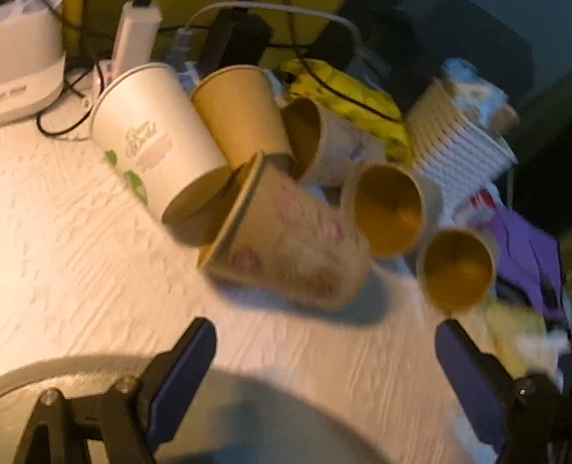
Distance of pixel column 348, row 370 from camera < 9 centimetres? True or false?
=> false
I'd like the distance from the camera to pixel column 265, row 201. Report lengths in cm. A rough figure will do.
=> 14 centimetres
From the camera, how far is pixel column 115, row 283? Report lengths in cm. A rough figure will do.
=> 15 centimetres
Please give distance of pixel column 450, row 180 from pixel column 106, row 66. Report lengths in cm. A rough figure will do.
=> 35 centimetres
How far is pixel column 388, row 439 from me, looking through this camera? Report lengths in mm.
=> 158 millimetres
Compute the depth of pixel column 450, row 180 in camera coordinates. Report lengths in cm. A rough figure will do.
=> 30 centimetres
